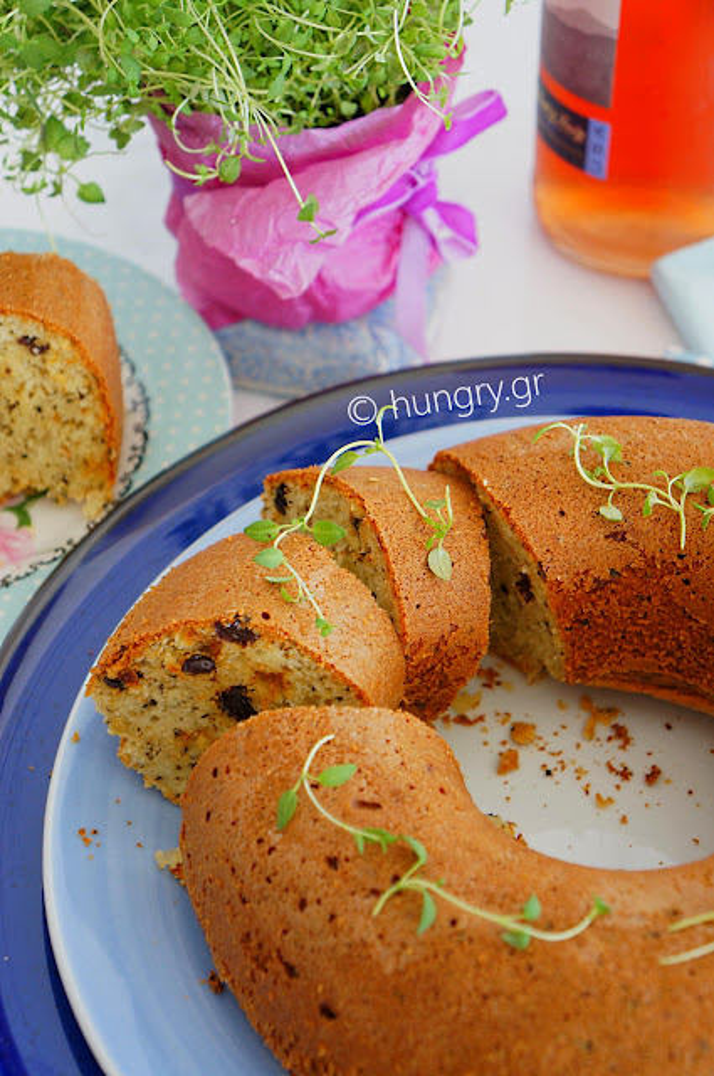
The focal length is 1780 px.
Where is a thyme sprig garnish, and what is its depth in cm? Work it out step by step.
Position in the image: (412, 875)
Endpoints: (288, 791), (570, 938)
Span in pixels = sqrt((570 - 288)^2 + (938 - 791)^2) = 318 px
Actual span ≈ 7.8 cm
Distance from the camera = focal length * actual span / span in pixels = 1780 * 7.8 / 318 = 43.7 cm
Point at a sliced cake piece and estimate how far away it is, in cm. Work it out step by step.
Position in the image: (236, 653)
Endpoints: (98, 703), (377, 606)
Span in pixels = sqrt((377 - 98)^2 + (703 - 606)^2) = 295 px
Actual span ≈ 8.1 cm
Distance from the camera = focal length * actual span / span in pixels = 1780 * 8.1 / 295 = 48.9 cm
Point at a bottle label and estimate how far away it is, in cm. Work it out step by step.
Position in the image: (573, 135)
Endpoints: (538, 91), (607, 174)
Span in pixels = sqrt((607 - 538)^2 + (174 - 91)^2) = 108 px
Actual span ≈ 3.8 cm
Distance from the camera = focal length * actual span / span in pixels = 1780 * 3.8 / 108 = 62.6 cm
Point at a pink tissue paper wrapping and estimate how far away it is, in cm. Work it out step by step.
Position in the image: (351, 202)
Endpoints: (177, 259), (503, 115)
Span in pixels = sqrt((503 - 177)^2 + (259 - 115)^2) = 356 px
Actual span ≈ 12.0 cm
Distance from the camera = focal length * actual span / span in pixels = 1780 * 12.0 / 356 = 60.0 cm
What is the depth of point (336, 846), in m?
0.45
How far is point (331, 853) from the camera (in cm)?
44.5
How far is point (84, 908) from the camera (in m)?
0.48
